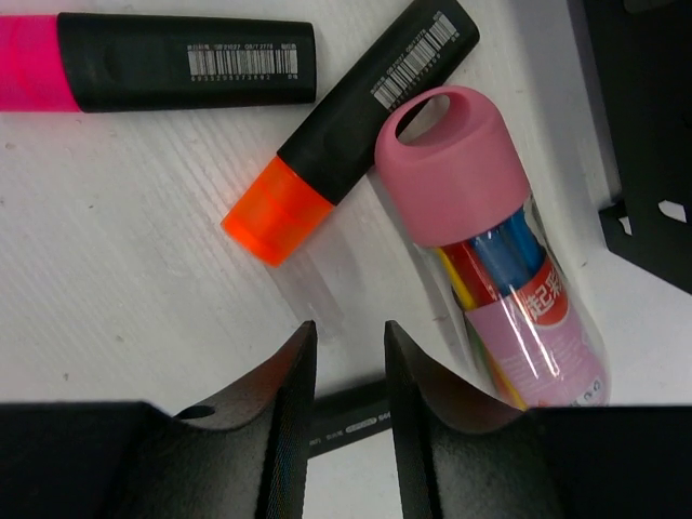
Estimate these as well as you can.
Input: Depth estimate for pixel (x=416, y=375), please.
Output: 0.092 m
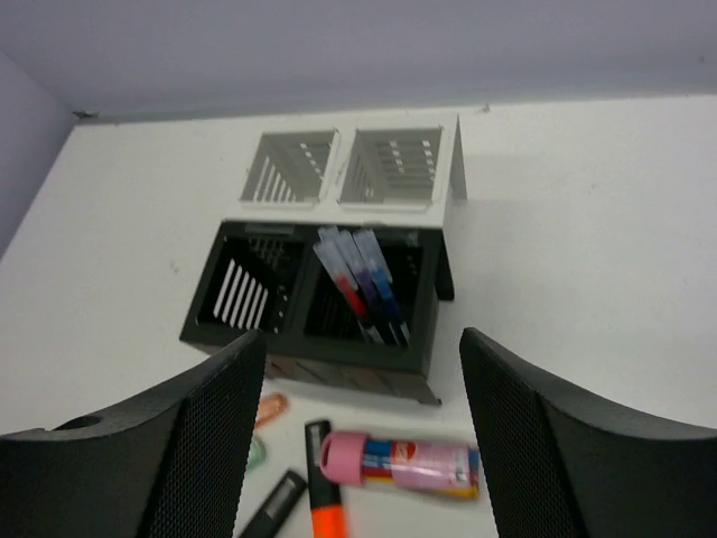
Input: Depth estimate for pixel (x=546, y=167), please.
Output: 0.466 m
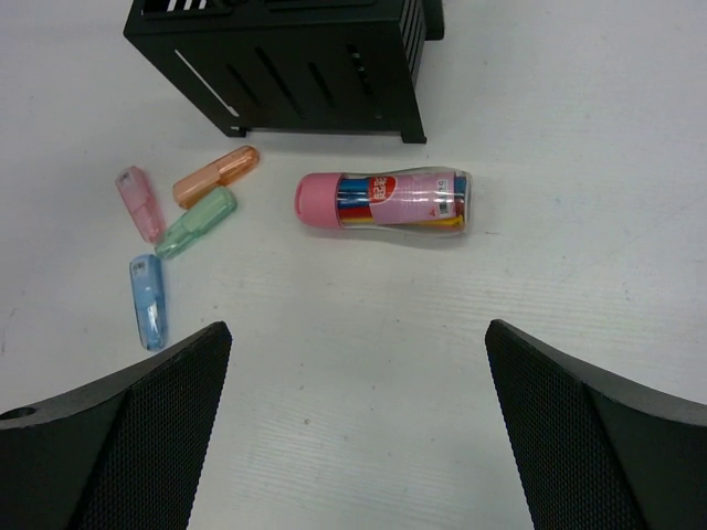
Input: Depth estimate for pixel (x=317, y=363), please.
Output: 0.329 m
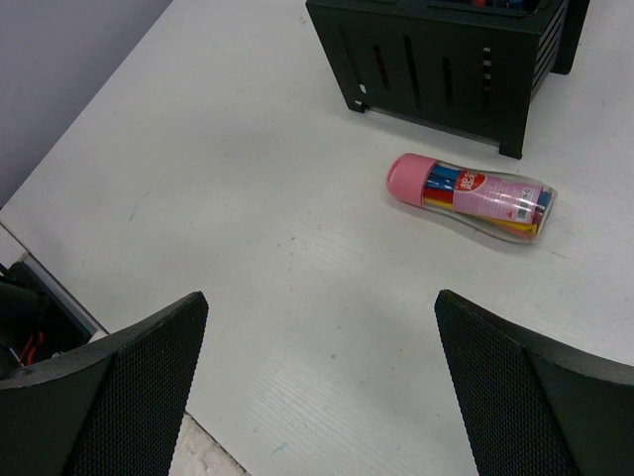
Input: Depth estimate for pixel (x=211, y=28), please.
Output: 0.594 m
